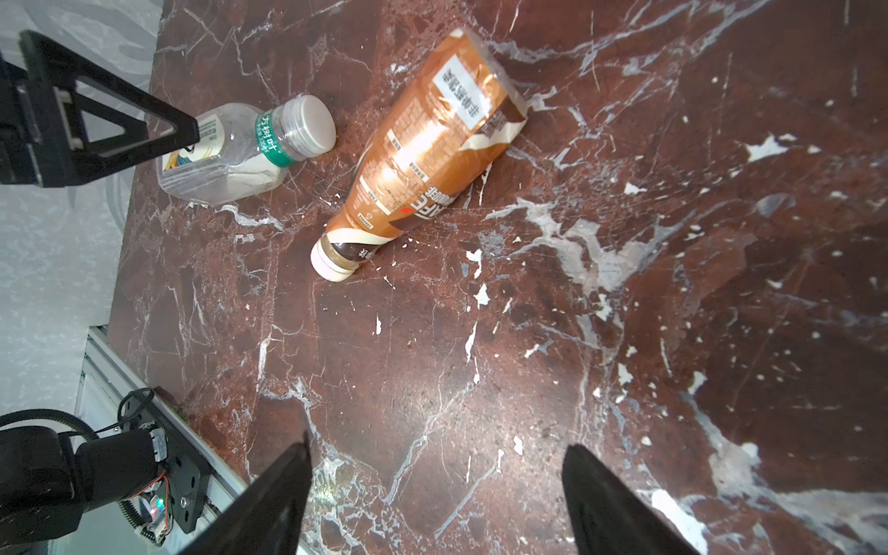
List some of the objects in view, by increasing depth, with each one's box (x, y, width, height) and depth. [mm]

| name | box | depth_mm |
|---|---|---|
| brown plastic bottle | [311, 29, 216, 252] | 141 |
| clear plastic bottle | [156, 95, 180, 110] | 250 |

